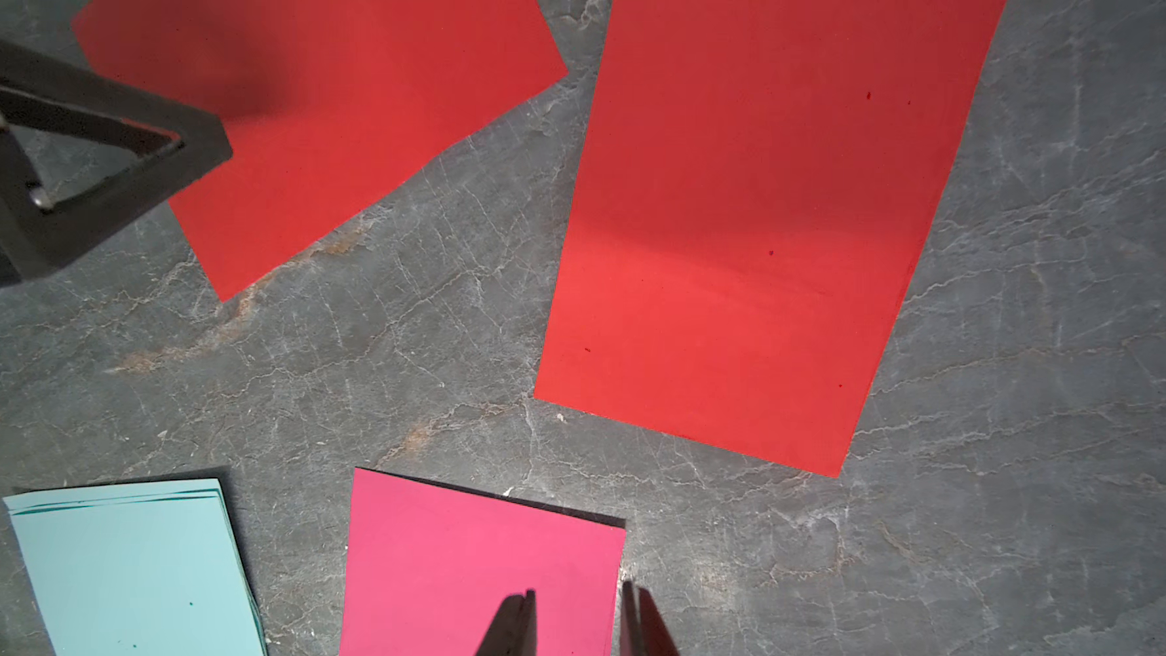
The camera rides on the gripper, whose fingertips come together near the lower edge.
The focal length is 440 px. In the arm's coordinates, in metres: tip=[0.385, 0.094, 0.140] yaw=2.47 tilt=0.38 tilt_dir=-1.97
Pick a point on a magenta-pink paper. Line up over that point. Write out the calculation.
Magenta-pink paper: pixel (447, 550)
Spot straight below the gripper: (600, 461)
Gap right in the image ≈ -0.083 m
Gap up in the image ≈ -0.050 m
Image right, in the arm's axes = (cos(yaw), sin(yaw)) = (cos(2.47), sin(2.47)) = (-0.783, 0.622)
Image up, in the arm's axes = (-sin(yaw), cos(yaw)) = (-0.622, -0.783)
Move = gap right * image right + gap up * image up = -0.083 * (-0.783, 0.622) + (-0.050) * (-0.622, -0.783) = (0.096, -0.012) m
New position = tip + move = (0.385, 0.094) + (0.096, -0.012) = (0.481, 0.082) m
Distance to move = sqrt(0.096^2 + (-0.012)^2) = 0.097 m
Lined up to begin with (within 0.02 m)? 0.097 >= 0.02, so no
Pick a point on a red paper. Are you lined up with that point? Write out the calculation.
Red paper: pixel (779, 116)
Spot straight below the gripper: (600, 461)
Gap right in the image ≈ 0.076 m
Gap up in the image ≈ 0.149 m
Image right, in the arm's axes = (cos(yaw), sin(yaw)) = (cos(2.47), sin(2.47)) = (-0.783, 0.622)
Image up, in the arm's axes = (-sin(yaw), cos(yaw)) = (-0.622, -0.783)
Move = gap right * image right + gap up * image up = 0.076 * (-0.783, 0.622) + 0.149 * (-0.622, -0.783) = (-0.152, -0.069) m
New position = tip + move = (0.385, 0.094) + (-0.152, -0.069) = (0.233, 0.025) m
Distance to move = sqrt((-0.152)^2 + (-0.069)^2) = 0.167 m
Lined up (within 0.02 m)? 0.167 >= 0.02, so no
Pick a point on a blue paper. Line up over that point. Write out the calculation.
Blue paper: pixel (128, 550)
Spot straight below the gripper: (600, 461)
Gap right in the image ≈ -0.280 m
Gap up in the image ≈ -0.062 m
Image right, in the arm's axes = (cos(yaw), sin(yaw)) = (cos(2.47), sin(2.47)) = (-0.783, 0.622)
Image up, in the arm's axes = (-sin(yaw), cos(yaw)) = (-0.622, -0.783)
Move = gap right * image right + gap up * image up = -0.280 * (-0.783, 0.622) + (-0.062) * (-0.622, -0.783) = (0.258, -0.126) m
New position = tip + move = (0.385, 0.094) + (0.258, -0.126) = (0.643, -0.032) m
Distance to move = sqrt(0.258^2 + (-0.126)^2) = 0.287 m
Lined up to begin with (within 0.02 m)? 0.287 >= 0.02, so no
